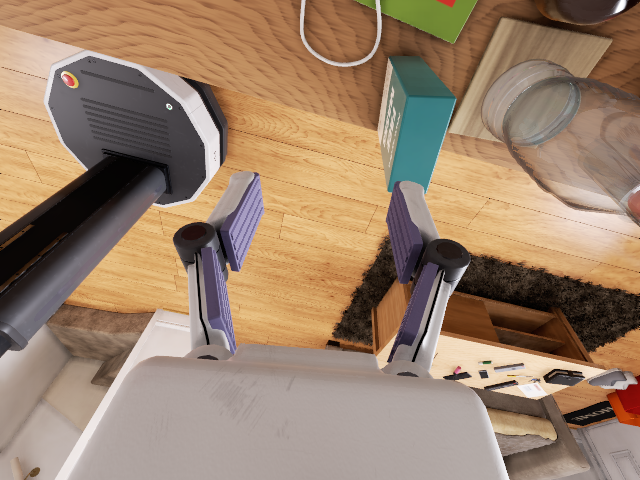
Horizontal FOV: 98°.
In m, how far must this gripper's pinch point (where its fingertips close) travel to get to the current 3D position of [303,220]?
1.37

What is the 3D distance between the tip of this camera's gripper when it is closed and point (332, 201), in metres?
1.28

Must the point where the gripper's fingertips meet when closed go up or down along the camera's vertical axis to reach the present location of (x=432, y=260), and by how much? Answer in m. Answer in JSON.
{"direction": "down", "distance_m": 0.022}

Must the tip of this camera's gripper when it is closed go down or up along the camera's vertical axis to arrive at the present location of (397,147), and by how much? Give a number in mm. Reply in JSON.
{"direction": "up", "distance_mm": 48}

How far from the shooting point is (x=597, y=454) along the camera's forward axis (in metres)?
3.03

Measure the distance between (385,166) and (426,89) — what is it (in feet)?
0.22

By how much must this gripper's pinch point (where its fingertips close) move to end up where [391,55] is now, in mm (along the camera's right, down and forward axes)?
(64, -156, 124)

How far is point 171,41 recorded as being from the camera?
268mm

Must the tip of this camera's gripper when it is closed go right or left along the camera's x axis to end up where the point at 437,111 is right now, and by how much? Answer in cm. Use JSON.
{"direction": "right", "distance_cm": 7.1}

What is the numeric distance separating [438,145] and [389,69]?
0.355ft

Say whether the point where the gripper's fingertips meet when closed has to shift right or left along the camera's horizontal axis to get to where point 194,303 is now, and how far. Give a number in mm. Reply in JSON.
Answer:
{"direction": "left", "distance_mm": 42}

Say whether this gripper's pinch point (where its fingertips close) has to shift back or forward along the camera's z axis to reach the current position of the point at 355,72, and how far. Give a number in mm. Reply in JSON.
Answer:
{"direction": "forward", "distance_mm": 136}

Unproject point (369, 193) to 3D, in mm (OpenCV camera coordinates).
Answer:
(240, -225, 1352)

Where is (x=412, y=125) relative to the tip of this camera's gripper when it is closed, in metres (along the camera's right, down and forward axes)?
(0.057, -0.059, 0.044)

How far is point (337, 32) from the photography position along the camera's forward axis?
0.25 m

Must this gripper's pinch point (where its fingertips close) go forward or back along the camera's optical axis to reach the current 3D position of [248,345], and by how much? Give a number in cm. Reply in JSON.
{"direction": "back", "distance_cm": 7.2}

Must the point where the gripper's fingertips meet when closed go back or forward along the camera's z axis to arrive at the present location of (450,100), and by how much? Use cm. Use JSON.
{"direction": "forward", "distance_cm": 3.3}

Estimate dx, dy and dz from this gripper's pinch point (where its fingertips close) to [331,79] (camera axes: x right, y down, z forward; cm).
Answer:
(0.9, -14.4, 14.2)

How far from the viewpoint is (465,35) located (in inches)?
9.64

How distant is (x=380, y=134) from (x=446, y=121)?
108mm
